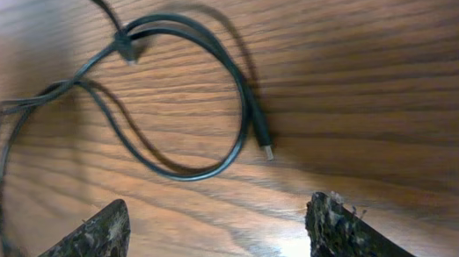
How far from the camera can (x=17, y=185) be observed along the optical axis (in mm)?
263

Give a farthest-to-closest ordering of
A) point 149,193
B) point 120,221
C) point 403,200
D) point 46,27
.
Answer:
point 46,27, point 149,193, point 403,200, point 120,221

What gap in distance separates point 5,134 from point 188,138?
238 millimetres

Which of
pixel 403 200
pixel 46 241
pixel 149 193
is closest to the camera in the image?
pixel 403 200

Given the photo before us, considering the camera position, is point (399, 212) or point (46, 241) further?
point (46, 241)

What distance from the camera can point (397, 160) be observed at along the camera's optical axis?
0.407 ft

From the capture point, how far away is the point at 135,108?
197 millimetres

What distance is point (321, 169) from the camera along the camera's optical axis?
0.452 ft

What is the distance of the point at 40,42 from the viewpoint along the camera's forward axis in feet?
0.87

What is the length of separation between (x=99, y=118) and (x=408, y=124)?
7.81 inches

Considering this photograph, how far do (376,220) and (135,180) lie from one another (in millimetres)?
143

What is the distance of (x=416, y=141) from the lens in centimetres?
12.2

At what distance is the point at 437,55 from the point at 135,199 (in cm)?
18.1

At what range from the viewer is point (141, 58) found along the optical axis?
19.9 centimetres

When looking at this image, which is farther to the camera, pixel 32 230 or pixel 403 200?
pixel 32 230

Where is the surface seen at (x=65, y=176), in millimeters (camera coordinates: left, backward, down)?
(136, -228, 40)

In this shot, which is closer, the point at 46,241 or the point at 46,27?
the point at 46,241

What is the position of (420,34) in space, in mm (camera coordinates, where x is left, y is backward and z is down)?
(-80, -124, -40)

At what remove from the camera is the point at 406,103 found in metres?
0.12

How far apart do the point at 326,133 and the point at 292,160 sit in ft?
0.07

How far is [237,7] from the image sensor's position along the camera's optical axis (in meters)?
0.17

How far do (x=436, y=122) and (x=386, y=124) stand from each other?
0.057 ft

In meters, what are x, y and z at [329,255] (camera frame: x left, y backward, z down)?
(-0.028, -0.082, 0.036)
